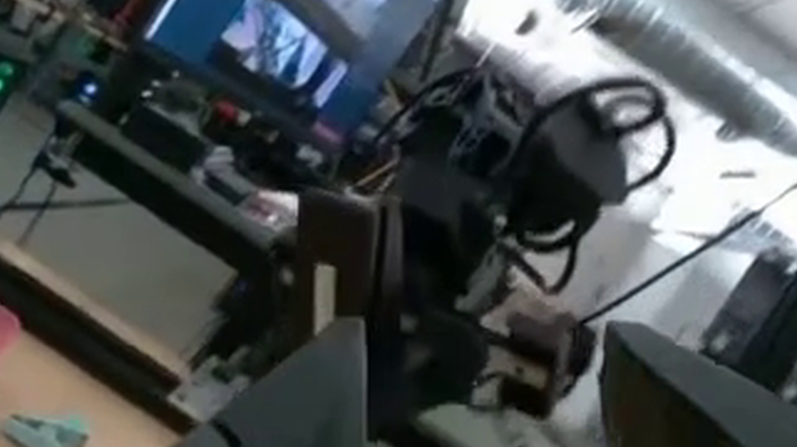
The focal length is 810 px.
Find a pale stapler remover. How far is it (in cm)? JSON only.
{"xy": [50, 435], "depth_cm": 54.4}
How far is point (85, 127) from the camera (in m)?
1.069
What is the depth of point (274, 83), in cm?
128.7
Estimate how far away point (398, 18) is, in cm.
149.7
